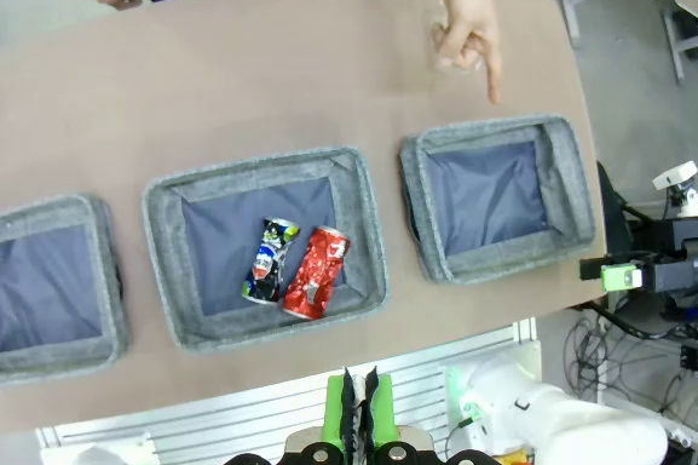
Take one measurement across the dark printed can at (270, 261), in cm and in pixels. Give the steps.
Physical size ≈ 11.0 cm
Edge pixels: (258, 301), (283, 219)
Apparent size = √((283 − 258)² + (301 − 219)²) = 86 px
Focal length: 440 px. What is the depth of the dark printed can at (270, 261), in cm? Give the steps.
Distance = focal length × physical size / apparent size = 440 × 11.0 / 86 = 56.3 cm
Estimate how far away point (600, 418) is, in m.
0.558
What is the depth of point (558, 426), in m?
0.612
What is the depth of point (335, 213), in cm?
61.2
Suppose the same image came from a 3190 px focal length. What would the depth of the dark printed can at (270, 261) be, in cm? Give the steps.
Distance = focal length × physical size / apparent size = 3190 × 11.0 / 86 = 408.0 cm
